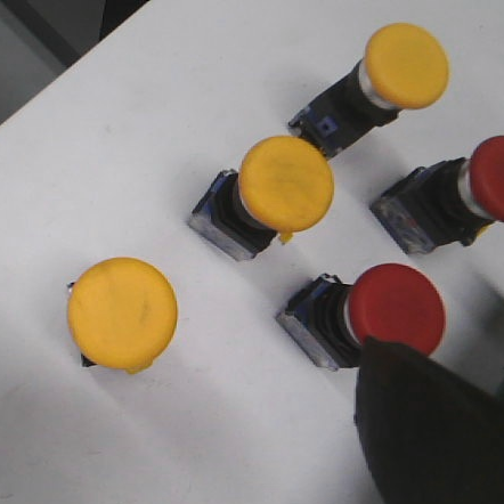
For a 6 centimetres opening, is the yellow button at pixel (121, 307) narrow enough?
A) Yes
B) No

A

